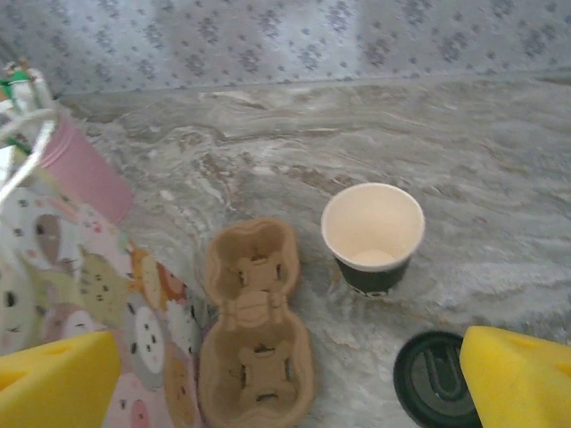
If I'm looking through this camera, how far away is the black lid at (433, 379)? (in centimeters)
31cm

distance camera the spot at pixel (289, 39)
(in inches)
23in

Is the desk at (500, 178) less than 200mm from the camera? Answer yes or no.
no

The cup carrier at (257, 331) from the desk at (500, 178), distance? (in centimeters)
35cm

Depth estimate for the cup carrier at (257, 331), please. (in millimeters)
346mm

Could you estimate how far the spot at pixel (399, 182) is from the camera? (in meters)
0.46m

